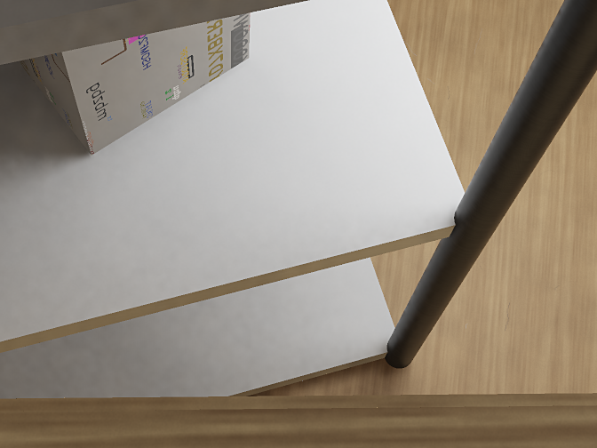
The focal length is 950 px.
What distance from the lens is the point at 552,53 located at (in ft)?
1.04

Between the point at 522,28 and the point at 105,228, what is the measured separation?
469 mm

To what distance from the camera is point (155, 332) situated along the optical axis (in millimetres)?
641

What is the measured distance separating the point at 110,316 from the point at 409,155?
163 millimetres

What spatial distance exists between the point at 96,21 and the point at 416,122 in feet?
0.86

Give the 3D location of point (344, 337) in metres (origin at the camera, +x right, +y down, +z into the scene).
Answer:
(0.031, 0.078, 0.648)

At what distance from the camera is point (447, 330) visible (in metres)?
0.67

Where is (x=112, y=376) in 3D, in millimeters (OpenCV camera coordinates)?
(-124, 101, 627)

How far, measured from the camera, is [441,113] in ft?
2.44

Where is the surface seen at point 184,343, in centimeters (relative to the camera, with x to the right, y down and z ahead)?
(-7.7, 8.1, 63.9)

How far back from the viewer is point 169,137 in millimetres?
459

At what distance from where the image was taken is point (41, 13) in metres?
0.23

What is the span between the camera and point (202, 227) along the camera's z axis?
0.44 m

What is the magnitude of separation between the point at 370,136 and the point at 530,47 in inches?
14.09

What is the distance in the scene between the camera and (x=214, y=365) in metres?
0.63

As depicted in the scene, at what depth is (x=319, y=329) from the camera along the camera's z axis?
0.65 metres

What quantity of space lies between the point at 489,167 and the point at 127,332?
329 mm

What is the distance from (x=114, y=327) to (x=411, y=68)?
28.3cm
